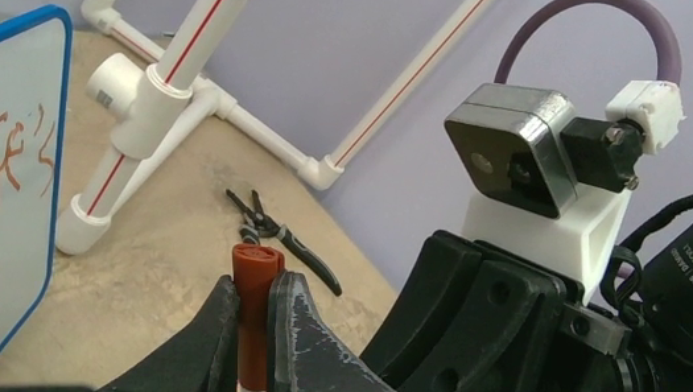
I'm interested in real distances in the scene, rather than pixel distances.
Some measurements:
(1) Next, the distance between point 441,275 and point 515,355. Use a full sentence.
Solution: The distance separating point 441,275 and point 515,355 is roughly 0.037 meters.
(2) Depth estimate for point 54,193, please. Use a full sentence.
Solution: From the look of it, point 54,193 is 0.344 meters from the camera.
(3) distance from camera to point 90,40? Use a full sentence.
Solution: From where the picture was taken, point 90,40 is about 0.696 meters away.
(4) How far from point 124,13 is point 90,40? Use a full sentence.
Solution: Point 90,40 and point 124,13 sit about 0.101 meters from each other.
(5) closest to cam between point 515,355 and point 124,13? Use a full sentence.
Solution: Comparing point 515,355 with point 124,13, the nearer to the camera is point 515,355.
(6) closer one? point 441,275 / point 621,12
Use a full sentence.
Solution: Looking at point 441,275 and point 621,12, the camera sits closer to point 441,275.
